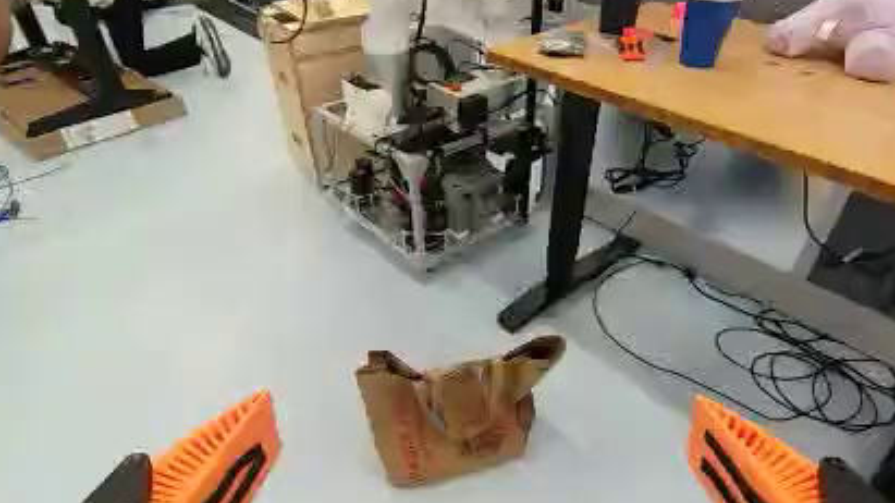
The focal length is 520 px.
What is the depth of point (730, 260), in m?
1.496
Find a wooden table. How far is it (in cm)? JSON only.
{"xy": [756, 125], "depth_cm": 73.7}
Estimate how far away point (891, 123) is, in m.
0.738
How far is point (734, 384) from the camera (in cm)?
126.0
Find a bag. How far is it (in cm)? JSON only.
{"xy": [451, 423], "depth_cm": 97.6}
